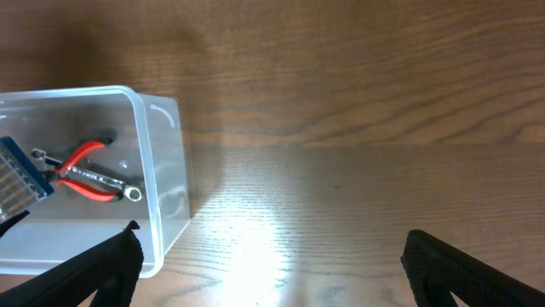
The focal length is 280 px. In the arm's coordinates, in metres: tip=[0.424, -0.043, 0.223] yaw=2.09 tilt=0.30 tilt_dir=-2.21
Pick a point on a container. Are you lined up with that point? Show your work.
Container: at (55, 118)
Going straight down, the gripper lands at: (296, 152)
Gap right in the image ≈ -0.315 m
Gap up in the image ≈ 0.037 m
Image right, in the arm's axes = (cos(yaw), sin(yaw)) = (cos(2.09), sin(2.09)) = (-0.496, 0.868)
Image up, in the arm's axes = (-sin(yaw), cos(yaw)) = (-0.868, -0.496)
Move = gap right · image right + gap up · image up = -0.315 · (-0.496, 0.868) + 0.037 · (-0.868, -0.496) = (0.124, -0.292) m
Goal = tip + move = (0.424, -0.043) + (0.124, -0.292) = (0.548, -0.335) m
Distance to move = √(0.124² + (-0.292)²) = 0.317 m
Lined up (within 0.02 m)? 0.317 ≥ 0.02, so no
